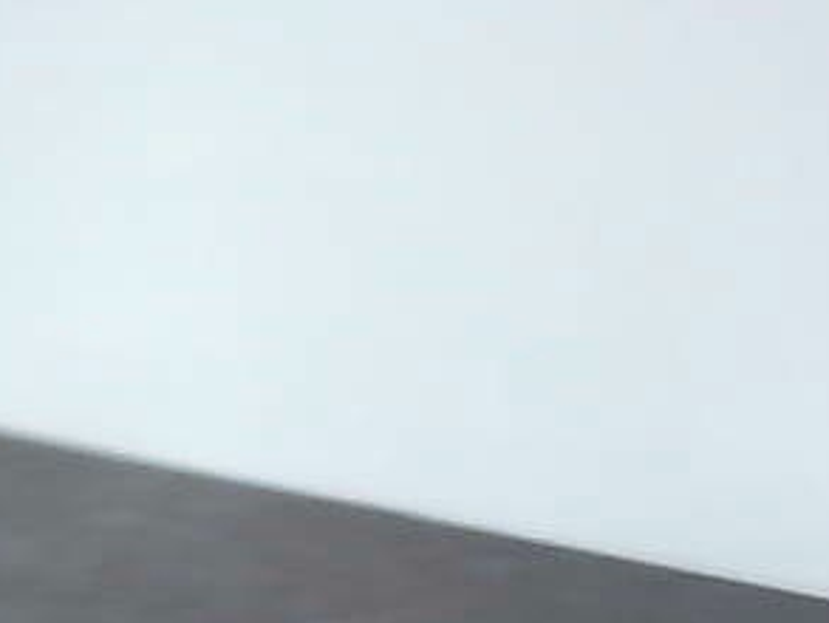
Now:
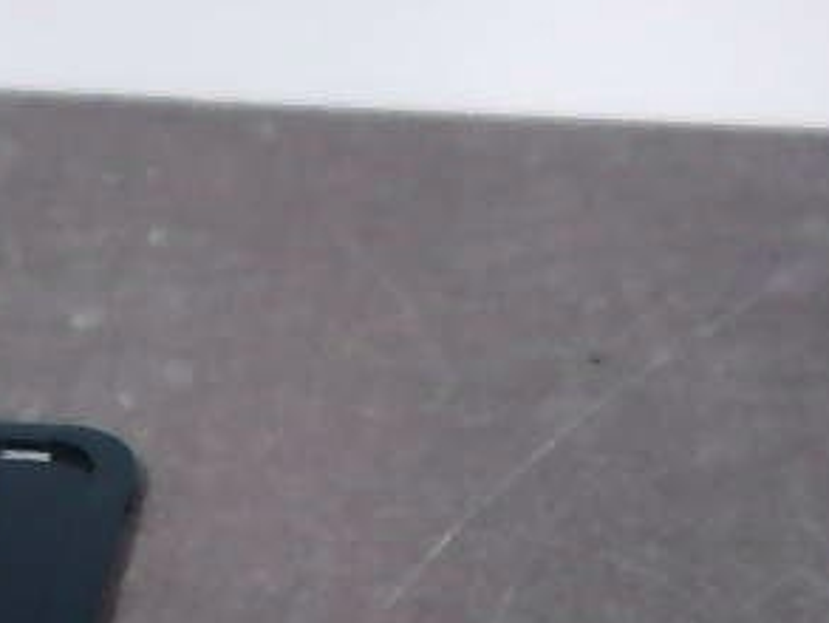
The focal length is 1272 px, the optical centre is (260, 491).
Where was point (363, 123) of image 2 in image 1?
[587, 578]
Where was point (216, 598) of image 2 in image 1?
out of view
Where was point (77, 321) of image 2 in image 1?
out of view
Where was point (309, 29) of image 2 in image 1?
[546, 480]
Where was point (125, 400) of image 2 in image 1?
out of view
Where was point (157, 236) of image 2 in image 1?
out of view
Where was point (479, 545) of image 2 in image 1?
out of view
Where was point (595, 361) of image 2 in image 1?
out of view
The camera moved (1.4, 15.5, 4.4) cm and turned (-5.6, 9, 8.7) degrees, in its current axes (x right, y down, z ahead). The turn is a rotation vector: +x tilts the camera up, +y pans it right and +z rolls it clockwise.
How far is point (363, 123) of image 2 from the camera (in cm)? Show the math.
In image 1: (587, 578)
Lens distortion: small
Without the rotation = (587, 578) rotated by (5.6, -9, -8.7) degrees = (381, 419)
Parallax in y = 419 − 123 = 296 px
Pixels from centre = 419 − 491 = -72 px
Depth = (focal length × move down − pixels from centre × move ahead) / parallax = (1272 × 15.5 − (-72) × 4.4) / 296 = (19716 − (-316.8)) / 296 = 20032.8 / 296 = 67.7 cm
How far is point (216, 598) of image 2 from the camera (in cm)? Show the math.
In image 1: out of view, so can't triangulate
Estimated depth ≈ 33.5 cm
